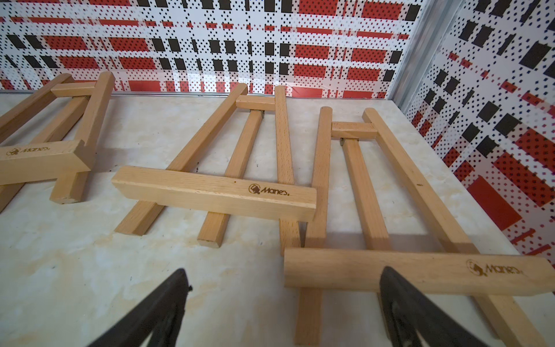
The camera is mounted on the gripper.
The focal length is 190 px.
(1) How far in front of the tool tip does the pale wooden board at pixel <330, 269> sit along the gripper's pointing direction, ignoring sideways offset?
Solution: about 0.032 meters
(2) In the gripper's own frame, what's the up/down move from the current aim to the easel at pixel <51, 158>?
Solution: 0.010 meters up
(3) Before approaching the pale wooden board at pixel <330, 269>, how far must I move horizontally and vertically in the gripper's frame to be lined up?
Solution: 0.035 meters to the right; 0.032 meters down
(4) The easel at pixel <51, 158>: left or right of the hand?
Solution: left
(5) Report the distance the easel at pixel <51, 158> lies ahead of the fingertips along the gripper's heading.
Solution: about 0.117 meters
